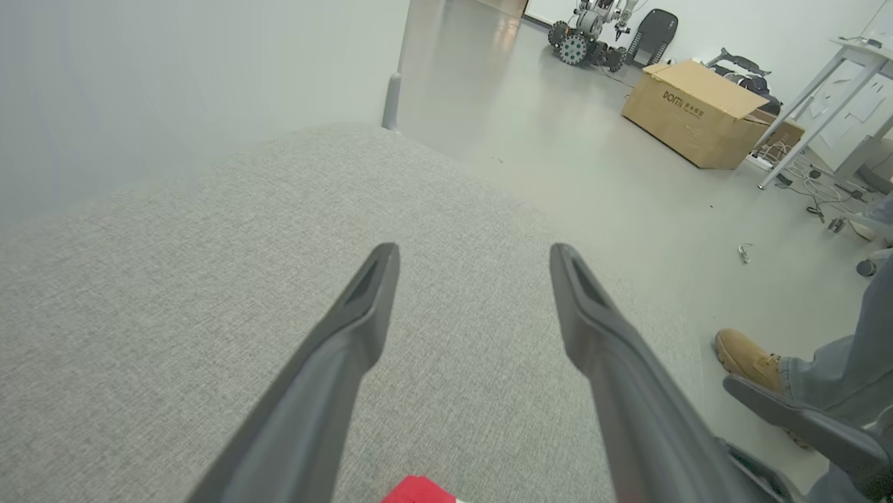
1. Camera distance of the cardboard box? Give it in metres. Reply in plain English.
Its depth is about 1.84 m.
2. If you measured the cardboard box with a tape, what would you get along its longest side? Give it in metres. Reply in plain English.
About 0.67 m, I think.
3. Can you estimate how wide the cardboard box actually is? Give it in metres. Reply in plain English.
I'd estimate 0.43 m.
